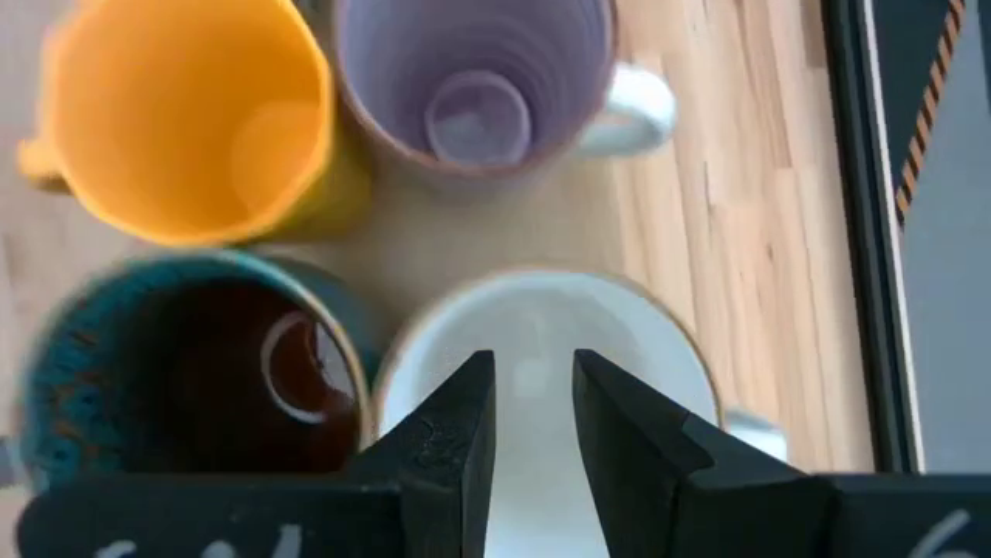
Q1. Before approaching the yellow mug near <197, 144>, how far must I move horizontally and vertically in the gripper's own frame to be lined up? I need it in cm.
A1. left: 13.9; up: 3.6

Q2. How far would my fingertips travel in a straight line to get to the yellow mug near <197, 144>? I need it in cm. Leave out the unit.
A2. 19.1

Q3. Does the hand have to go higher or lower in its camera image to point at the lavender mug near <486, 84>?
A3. up

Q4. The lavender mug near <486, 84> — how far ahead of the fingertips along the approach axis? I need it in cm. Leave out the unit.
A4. 17.6

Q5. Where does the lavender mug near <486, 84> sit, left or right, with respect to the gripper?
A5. left

